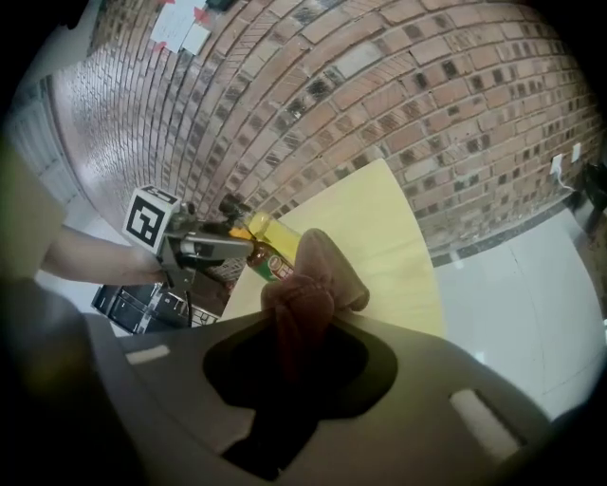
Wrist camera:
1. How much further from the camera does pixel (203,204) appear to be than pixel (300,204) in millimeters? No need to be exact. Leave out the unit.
132
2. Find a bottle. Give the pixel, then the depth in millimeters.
(267,250), 210 mm
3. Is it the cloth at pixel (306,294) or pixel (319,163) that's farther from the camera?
pixel (319,163)
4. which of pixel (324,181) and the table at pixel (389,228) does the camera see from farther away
pixel (324,181)
